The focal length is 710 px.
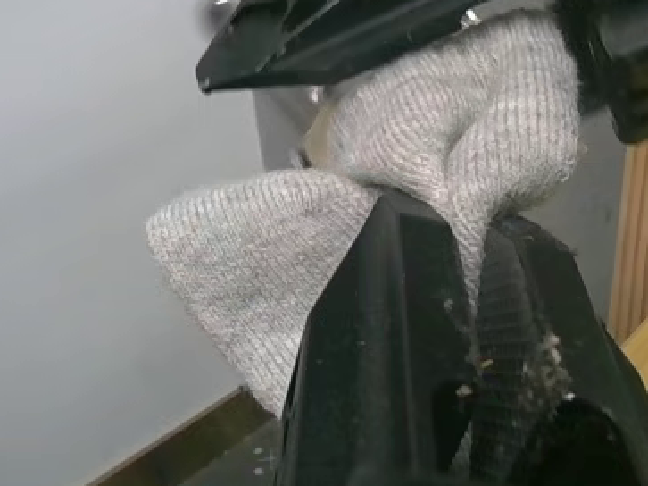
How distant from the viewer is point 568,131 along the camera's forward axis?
0.098 meters

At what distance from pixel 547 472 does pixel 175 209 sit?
0.067 meters

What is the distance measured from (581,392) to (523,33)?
0.070 m

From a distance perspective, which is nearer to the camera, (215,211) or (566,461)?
(566,461)

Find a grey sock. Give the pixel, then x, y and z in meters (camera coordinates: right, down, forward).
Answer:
(402, 159), at (0.011, -0.012, 0.100)

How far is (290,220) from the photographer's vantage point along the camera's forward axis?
10.6 centimetres

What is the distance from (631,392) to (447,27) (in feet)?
0.234

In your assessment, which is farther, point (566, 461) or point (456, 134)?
point (456, 134)

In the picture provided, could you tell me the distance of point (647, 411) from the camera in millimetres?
65

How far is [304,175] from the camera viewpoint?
107 millimetres

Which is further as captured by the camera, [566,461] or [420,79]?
[420,79]

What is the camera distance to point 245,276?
0.355 feet

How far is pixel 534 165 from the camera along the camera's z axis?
93 mm

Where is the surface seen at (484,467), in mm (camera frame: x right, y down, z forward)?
(16, 22, 70)

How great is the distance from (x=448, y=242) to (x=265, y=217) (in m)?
0.036

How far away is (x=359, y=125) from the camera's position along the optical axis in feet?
0.368

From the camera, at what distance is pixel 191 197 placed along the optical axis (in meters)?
0.110

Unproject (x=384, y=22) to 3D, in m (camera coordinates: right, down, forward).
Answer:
(0.010, -0.037, 0.116)
